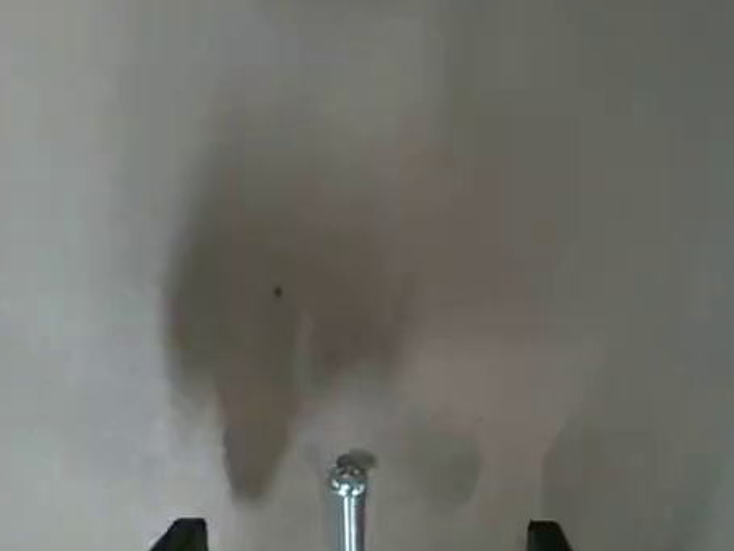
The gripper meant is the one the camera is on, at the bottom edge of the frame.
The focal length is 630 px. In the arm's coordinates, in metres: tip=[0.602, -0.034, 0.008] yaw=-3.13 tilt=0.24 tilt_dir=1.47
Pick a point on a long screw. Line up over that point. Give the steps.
Long screw: at (349, 511)
Where the gripper would land: (373, 513)
Offset right in the picture ~ -0.005 m
Offset up in the picture ~ 0.004 m
Picture right, in the arm's axes = (cos(yaw), sin(yaw)) = (cos(-3.13), sin(-3.13)) = (-1.000, -0.012)
Picture up, in the arm's axes = (-sin(yaw), cos(yaw)) = (0.012, -1.000)
Move = offset right * picture right + offset up * picture up = -0.005 * (-1.000, -0.012) + 0.004 * (0.012, -1.000) = (0.005, -0.004) m
Target = tip + move = (0.602, -0.034) + (0.005, -0.004) = (0.607, -0.038) m
Distance to move = sqrt(0.005**2 + (-0.004)**2) = 0.006 m
Lined up already (within 0.02 m)? 0.006 < 0.02, so yes
